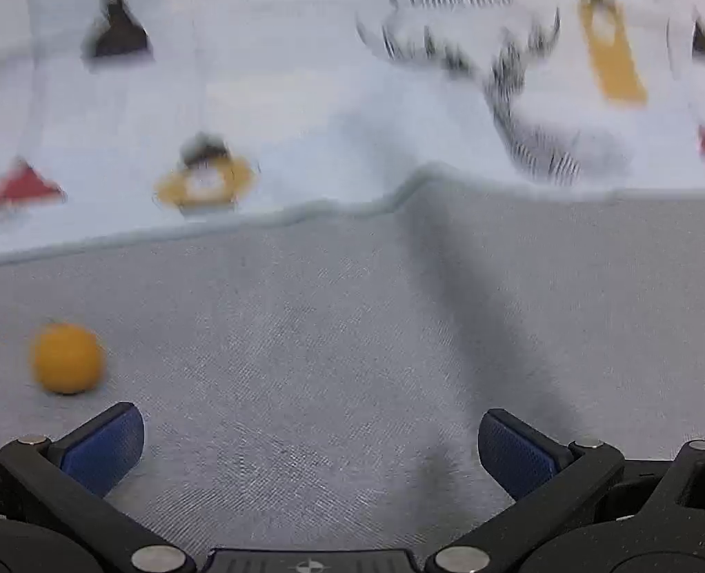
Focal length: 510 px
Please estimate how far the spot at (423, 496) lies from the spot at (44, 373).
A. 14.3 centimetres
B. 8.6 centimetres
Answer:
A
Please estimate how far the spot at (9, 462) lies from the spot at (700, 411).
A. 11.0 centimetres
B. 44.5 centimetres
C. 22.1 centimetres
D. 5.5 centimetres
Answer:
C
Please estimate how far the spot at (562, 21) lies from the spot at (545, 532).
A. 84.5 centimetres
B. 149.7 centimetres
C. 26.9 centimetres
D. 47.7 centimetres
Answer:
D
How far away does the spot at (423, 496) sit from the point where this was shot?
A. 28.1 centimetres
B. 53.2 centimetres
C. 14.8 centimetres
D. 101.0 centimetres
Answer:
C
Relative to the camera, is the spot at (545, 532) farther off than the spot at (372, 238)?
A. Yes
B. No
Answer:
B
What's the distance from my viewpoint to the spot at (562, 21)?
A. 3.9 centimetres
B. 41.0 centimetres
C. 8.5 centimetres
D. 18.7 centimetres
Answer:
B
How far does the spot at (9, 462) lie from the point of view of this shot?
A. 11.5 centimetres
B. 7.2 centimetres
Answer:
B
